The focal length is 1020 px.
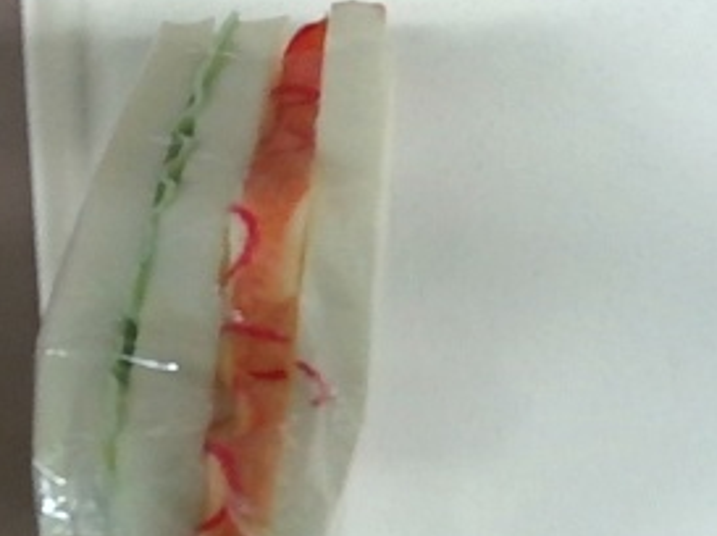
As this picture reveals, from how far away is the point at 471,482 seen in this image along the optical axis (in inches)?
11.33

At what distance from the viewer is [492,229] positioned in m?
0.262

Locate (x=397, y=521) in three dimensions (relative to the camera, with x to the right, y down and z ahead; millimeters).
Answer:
(11, 73, 294)

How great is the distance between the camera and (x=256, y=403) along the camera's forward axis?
5.23 inches

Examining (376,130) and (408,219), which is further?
(408,219)

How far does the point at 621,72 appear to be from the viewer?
0.247 meters

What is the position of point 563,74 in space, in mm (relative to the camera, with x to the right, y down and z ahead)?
(49, -46, 248)

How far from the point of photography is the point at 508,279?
10.48 inches

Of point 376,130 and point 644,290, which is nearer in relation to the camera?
point 376,130

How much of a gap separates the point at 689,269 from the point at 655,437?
4.8 centimetres

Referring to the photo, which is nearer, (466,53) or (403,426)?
(466,53)

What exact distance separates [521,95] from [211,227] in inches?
4.99

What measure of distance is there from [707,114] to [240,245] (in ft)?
0.491

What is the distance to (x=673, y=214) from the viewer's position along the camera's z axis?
258mm

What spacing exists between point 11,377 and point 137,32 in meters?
0.109

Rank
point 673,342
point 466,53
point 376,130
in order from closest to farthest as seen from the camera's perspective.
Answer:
1. point 376,130
2. point 466,53
3. point 673,342

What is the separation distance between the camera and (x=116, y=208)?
149mm

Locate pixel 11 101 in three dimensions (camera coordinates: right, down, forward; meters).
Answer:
(-0.091, -0.044, 0.262)

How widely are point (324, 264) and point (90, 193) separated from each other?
0.037 m

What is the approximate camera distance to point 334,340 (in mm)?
141

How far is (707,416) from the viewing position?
27.5 centimetres

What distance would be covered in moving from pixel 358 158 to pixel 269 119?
16 mm

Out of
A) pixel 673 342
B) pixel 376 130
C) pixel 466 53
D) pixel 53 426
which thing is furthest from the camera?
pixel 673 342
